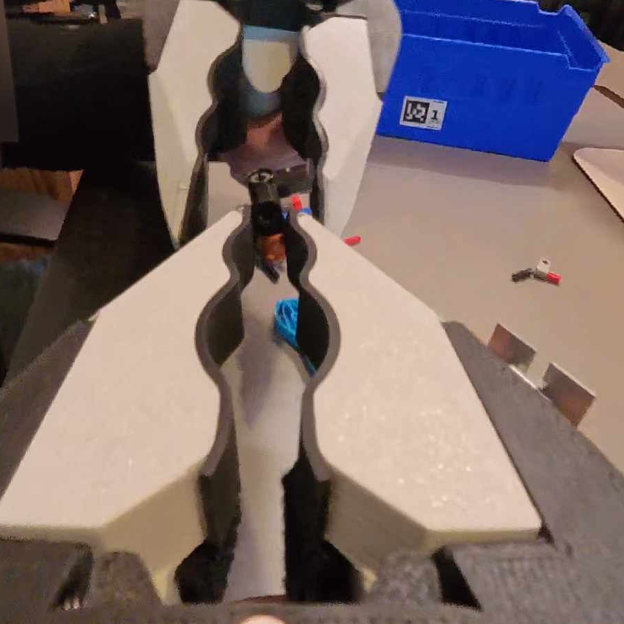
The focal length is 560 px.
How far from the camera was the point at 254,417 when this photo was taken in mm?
290

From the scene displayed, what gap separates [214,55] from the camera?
191 millimetres

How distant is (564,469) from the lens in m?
0.075

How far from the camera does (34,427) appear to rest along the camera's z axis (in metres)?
0.074

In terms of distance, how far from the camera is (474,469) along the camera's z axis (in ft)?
0.243

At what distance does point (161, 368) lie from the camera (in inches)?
3.30

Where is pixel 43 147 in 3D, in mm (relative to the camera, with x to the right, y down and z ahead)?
(-200, -123, 389)

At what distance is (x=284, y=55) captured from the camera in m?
0.230

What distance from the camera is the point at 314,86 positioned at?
203 mm

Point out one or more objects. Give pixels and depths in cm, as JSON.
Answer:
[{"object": "blue bin", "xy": [489, 77], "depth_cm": 50.2}]

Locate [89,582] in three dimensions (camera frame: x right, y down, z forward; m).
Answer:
(-0.024, 0.029, 0.061)
